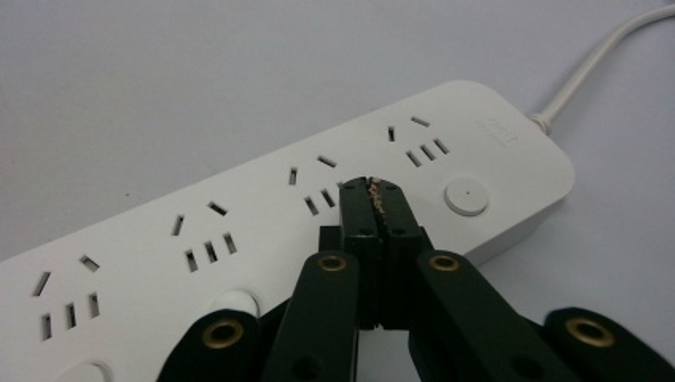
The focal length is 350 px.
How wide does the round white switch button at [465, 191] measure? Looks like 1.4 cm.
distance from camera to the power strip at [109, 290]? It's about 10.1 cm away.
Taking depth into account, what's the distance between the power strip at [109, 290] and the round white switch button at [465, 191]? Around 11.5 cm, point to point.
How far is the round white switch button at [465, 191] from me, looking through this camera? Around 11.6 cm.
